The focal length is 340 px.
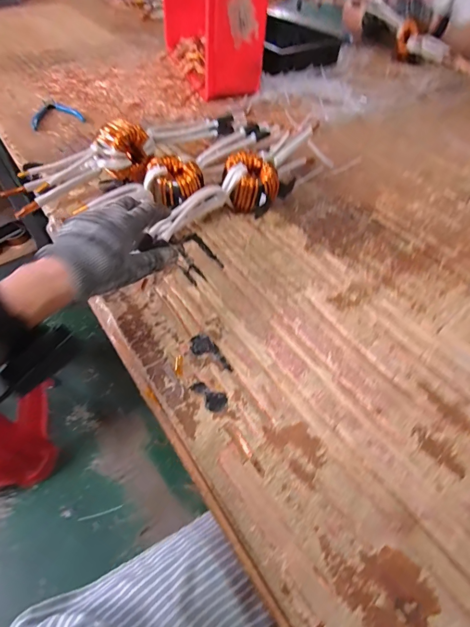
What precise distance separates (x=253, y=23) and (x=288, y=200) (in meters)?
0.465

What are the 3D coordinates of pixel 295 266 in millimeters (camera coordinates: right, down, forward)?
(84, -66, 474)

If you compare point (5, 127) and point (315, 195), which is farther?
point (5, 127)

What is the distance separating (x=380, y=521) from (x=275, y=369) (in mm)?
166

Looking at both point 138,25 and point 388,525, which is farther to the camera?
point 138,25

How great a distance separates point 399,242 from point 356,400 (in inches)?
10.89

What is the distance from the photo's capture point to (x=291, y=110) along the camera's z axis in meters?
0.800

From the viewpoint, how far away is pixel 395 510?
297mm

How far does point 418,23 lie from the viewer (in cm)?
101.3

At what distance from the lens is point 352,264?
479 mm

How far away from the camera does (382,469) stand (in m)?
0.318

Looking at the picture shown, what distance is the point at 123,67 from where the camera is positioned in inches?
37.26

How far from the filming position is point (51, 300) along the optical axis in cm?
28.8

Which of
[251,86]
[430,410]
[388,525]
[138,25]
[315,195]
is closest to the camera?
[388,525]

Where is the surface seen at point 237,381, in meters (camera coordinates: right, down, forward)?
(0.002, 0.073, 0.367)

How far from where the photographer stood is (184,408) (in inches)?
13.66

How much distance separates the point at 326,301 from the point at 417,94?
0.756 m

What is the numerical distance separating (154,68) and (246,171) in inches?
26.72

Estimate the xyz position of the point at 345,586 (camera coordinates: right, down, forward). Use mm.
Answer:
(85, 210, 263)

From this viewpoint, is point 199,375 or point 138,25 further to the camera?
point 138,25

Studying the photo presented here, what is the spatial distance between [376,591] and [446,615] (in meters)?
0.051

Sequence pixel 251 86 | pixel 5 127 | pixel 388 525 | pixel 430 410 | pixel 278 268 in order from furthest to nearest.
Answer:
pixel 251 86
pixel 5 127
pixel 278 268
pixel 430 410
pixel 388 525

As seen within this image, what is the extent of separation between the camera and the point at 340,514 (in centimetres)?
29.4
